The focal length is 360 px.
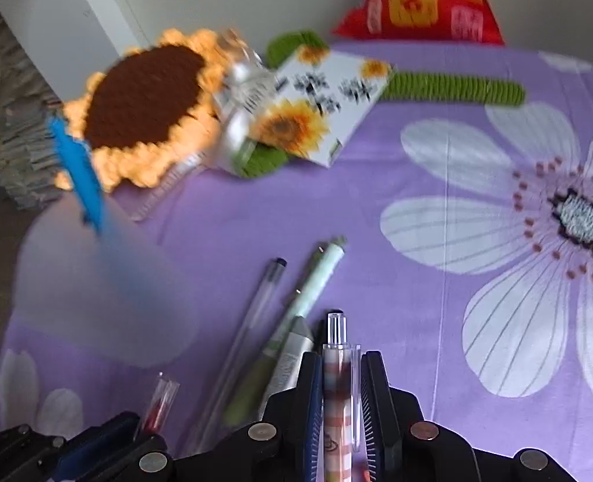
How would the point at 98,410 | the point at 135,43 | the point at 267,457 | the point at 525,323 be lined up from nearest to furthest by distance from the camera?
the point at 267,457, the point at 525,323, the point at 98,410, the point at 135,43

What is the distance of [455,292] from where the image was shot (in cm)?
18.2

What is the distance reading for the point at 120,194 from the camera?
30.5 cm

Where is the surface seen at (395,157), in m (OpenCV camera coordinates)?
(0.068, -0.059, 0.240)

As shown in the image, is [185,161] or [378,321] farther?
[185,161]

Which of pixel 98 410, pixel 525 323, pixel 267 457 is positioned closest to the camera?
pixel 267 457

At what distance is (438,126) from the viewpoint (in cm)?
24.5

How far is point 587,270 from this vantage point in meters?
0.163

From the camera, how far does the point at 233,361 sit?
0.195 m

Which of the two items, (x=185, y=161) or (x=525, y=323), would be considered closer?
(x=525, y=323)

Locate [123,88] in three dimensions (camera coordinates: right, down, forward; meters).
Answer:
(-0.147, -0.128, 0.257)

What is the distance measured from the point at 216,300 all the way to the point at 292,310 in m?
0.053

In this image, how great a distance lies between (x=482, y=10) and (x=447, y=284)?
0.320 metres

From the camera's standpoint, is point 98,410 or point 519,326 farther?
point 98,410

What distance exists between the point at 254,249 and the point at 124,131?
0.497 feet

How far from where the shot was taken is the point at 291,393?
96 mm

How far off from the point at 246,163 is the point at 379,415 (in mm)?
191

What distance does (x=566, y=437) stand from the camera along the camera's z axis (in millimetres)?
122

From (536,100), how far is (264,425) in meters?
0.312

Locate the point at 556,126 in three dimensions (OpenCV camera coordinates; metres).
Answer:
(0.202, -0.097, 0.220)

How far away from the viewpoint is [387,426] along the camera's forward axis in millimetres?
74

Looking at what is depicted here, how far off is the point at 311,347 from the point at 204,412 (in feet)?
0.241

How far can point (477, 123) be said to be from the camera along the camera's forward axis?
0.239m
